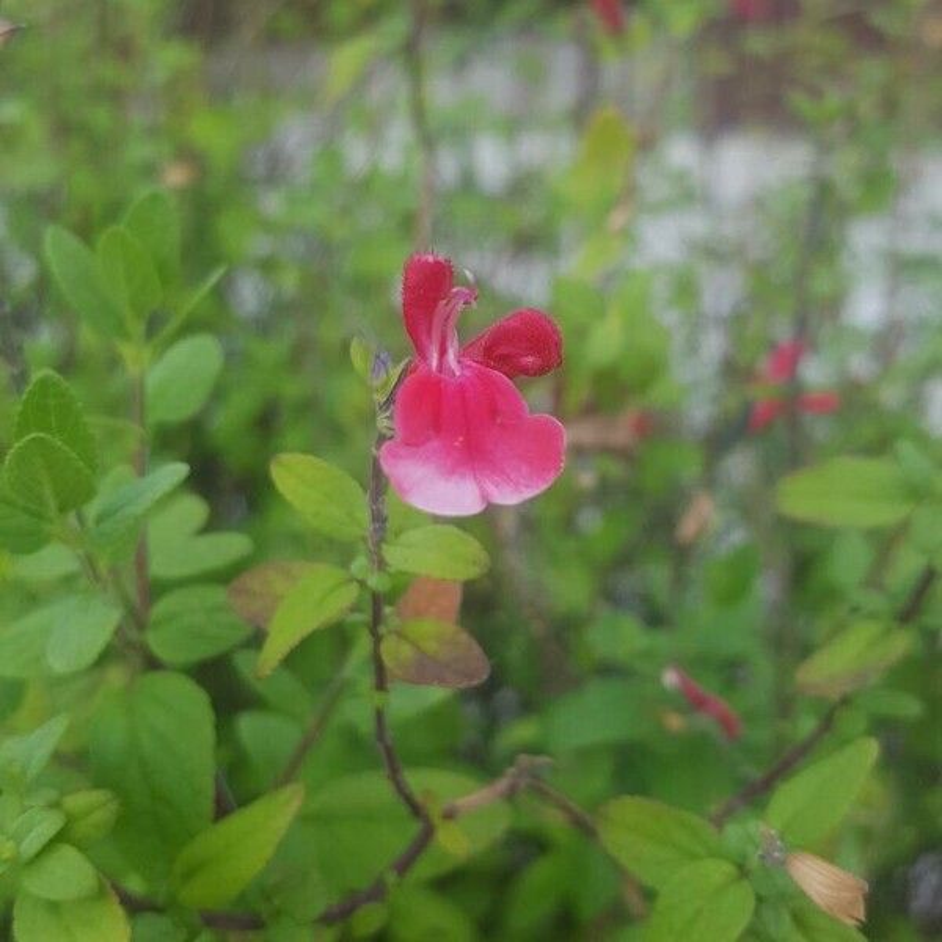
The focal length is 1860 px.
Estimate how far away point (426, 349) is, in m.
0.181
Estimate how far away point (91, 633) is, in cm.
18.2
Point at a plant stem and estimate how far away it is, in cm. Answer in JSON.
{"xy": [379, 636], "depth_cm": 18.9}
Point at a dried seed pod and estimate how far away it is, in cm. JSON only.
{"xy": [829, 886], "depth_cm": 17.3}
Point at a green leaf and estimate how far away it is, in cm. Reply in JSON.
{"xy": [156, 766], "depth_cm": 19.0}
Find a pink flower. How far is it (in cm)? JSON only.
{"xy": [468, 402], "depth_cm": 17.6}
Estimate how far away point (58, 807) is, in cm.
17.9
